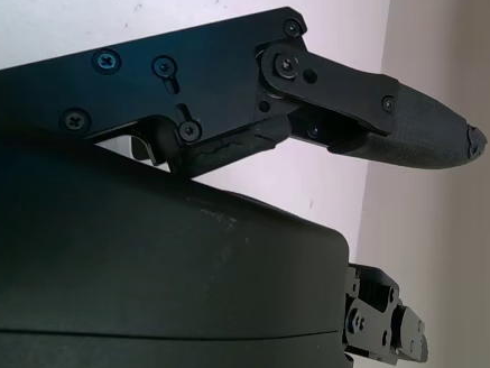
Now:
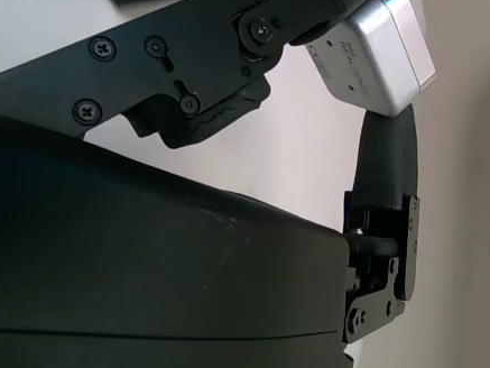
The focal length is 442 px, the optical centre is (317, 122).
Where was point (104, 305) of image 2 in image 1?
on the gripper
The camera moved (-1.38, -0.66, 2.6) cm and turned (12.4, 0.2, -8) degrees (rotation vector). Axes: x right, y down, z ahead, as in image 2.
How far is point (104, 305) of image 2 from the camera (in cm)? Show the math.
Match in image 1: it moves with the camera, so can't triangulate
Depth by eye ≈ 5.4 cm
